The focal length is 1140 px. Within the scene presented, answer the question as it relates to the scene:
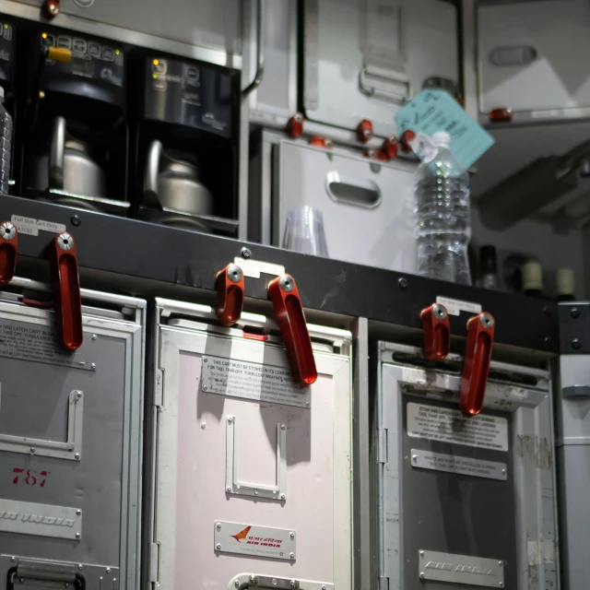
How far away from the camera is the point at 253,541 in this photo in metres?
2.26

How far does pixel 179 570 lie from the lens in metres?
2.17

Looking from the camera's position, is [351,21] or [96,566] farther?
[351,21]

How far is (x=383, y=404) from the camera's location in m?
2.51

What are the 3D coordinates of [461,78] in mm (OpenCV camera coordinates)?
(467, -607, 3189)

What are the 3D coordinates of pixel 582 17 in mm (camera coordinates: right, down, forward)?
(821, -792, 3252)

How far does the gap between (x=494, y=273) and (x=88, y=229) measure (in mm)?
1490

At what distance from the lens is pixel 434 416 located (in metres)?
2.57

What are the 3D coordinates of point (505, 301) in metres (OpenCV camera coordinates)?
(0.51, 0.02, 2.75)

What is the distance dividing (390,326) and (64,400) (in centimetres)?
81

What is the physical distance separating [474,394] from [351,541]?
17.7 inches

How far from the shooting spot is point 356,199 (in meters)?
3.00

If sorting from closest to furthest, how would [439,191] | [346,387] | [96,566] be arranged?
[96,566]
[346,387]
[439,191]

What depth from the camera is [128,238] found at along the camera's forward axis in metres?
2.30

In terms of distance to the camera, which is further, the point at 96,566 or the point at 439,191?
the point at 439,191

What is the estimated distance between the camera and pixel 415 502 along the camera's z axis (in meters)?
2.49

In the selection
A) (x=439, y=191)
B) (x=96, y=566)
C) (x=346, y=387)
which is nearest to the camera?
(x=96, y=566)

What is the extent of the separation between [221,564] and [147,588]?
0.52ft

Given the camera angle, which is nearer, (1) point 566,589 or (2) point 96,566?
(2) point 96,566

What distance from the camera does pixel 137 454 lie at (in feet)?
7.21

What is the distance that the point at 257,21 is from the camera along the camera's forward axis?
273 centimetres

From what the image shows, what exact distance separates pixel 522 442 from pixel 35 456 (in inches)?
45.6

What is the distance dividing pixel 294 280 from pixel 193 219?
28cm
